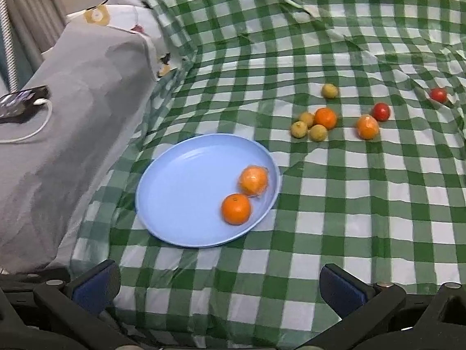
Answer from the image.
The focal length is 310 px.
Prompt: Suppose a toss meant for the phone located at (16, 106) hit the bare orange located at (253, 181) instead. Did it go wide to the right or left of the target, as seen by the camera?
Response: right

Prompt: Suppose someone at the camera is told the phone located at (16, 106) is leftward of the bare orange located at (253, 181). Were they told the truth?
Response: yes

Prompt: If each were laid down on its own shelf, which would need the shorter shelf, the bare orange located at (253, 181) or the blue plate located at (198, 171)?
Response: the bare orange

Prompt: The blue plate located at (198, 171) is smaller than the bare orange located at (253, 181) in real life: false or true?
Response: false

